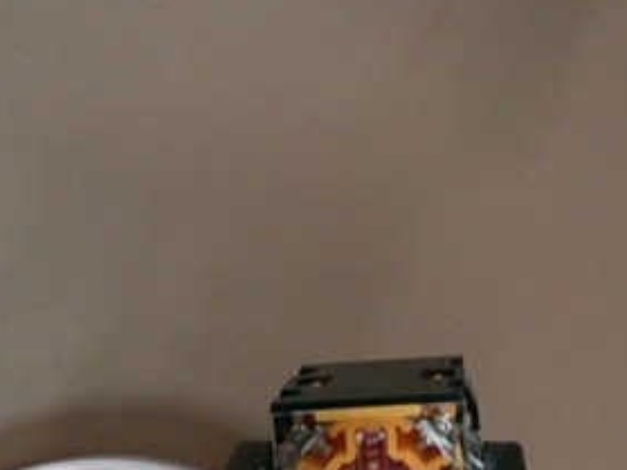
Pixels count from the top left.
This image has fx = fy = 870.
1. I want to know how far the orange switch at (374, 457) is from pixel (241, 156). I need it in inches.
7.0 inches.
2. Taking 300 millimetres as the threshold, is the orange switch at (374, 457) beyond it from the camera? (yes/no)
No.
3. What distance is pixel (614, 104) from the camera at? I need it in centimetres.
31.7 centimetres.
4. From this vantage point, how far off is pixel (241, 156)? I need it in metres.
0.307 metres.
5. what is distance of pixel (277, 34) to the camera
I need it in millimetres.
298 millimetres.
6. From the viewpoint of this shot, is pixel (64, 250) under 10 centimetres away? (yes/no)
No.
